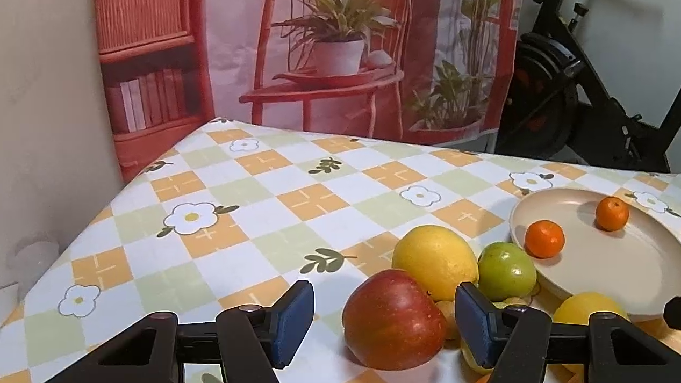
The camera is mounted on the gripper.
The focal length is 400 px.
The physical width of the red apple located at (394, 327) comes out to 55 mm.
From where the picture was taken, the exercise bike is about 1391 mm away.
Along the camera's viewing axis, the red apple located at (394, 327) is 213 mm out.
